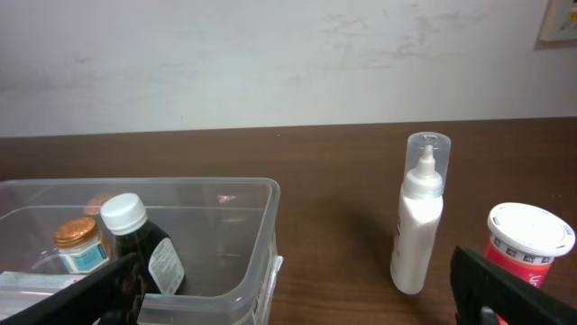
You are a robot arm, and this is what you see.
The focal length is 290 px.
> Does reaching the container at (81, 243) mean moving the hand left or right?
Left
> Tell the distance of the fingers tips to the dark bottle at (142, 239).
194 mm
> Is the translucent white bottle at (427, 143) located at the right of the gripper, in this picture?
Yep
